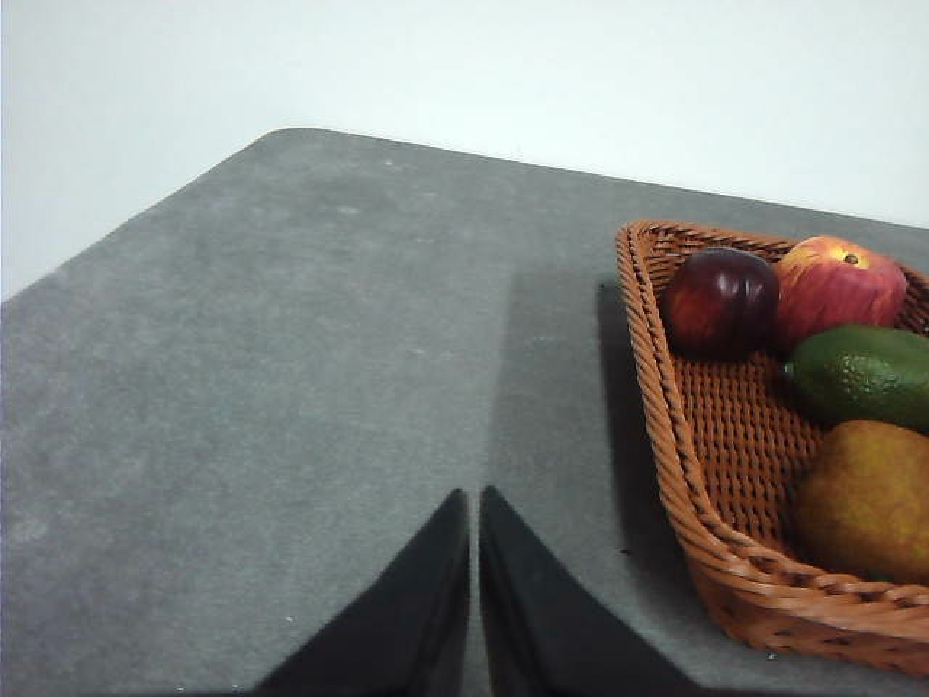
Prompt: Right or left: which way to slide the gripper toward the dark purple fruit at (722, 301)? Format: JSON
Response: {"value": "right"}

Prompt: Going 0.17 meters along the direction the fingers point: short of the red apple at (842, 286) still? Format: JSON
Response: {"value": true}

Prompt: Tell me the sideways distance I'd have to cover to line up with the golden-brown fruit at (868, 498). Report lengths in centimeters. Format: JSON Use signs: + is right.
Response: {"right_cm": 14.3}

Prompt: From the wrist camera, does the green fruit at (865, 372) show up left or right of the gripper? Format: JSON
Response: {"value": "right"}

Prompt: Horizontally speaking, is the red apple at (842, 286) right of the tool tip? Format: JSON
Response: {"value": true}

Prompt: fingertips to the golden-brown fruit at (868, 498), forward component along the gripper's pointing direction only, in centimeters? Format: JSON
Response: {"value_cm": 10.4}

